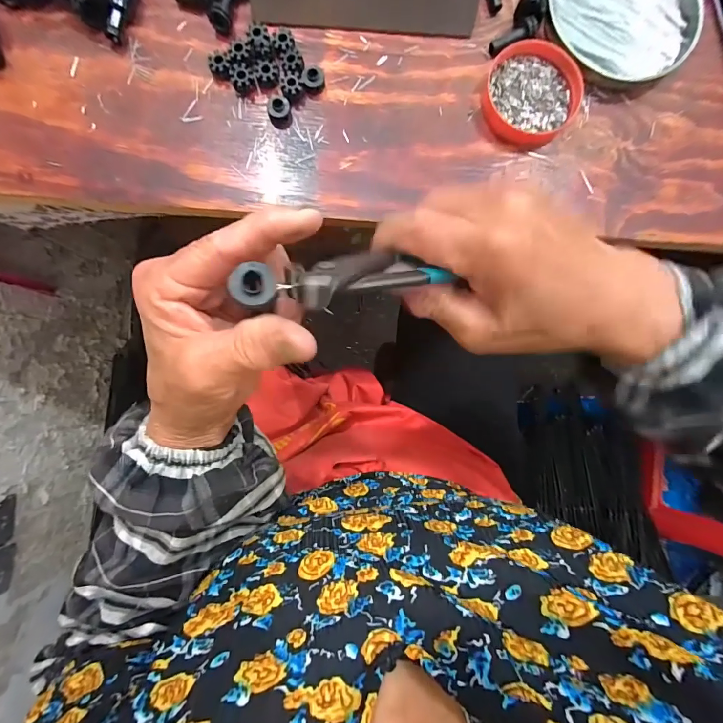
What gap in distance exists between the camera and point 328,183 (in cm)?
31.2

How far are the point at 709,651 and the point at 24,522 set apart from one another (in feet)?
3.40

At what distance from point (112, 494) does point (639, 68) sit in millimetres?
516

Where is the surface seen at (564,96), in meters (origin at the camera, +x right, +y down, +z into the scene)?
(0.177, -0.230, 0.320)

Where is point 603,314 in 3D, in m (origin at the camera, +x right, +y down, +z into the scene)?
(0.116, -0.023, 0.177)

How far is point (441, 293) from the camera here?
184 mm

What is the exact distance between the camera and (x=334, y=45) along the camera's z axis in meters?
0.32

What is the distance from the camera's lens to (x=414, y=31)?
1.082 feet

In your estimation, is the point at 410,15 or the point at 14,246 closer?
the point at 410,15

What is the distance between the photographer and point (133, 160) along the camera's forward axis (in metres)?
0.30

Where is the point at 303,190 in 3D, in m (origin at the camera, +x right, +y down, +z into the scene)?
(-0.049, -0.145, 0.311)

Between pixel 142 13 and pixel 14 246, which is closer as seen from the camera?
pixel 142 13

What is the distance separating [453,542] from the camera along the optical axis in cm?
20.6

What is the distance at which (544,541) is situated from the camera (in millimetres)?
211

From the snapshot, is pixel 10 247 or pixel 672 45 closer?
pixel 672 45

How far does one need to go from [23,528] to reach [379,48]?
3.341 feet

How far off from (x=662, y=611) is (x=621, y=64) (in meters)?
0.41

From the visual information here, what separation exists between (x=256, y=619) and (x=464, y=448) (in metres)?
0.29

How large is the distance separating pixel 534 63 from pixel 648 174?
13.9cm

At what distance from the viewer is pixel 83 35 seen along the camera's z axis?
0.31 meters

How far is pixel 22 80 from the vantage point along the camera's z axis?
12.04 inches
